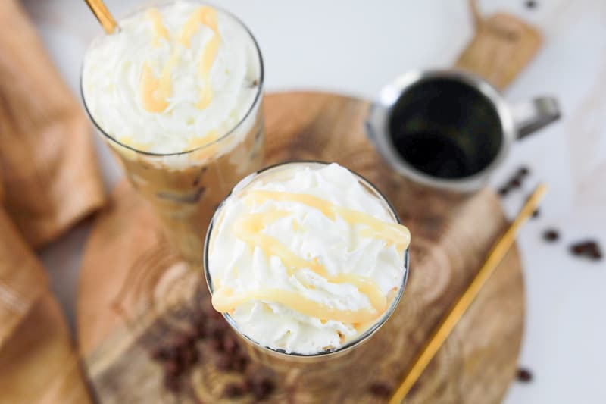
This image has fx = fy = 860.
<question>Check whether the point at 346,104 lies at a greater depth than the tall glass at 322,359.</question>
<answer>Yes.</answer>
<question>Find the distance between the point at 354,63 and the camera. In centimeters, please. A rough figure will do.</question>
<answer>Around 55 cm.</answer>
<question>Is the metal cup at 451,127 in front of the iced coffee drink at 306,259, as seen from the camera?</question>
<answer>No.</answer>
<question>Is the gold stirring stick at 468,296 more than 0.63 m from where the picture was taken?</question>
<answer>No.</answer>
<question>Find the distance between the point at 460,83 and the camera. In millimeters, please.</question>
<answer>Around 481 mm.</answer>
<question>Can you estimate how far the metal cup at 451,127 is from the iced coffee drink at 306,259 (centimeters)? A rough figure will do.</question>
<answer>Around 19 cm.</answer>
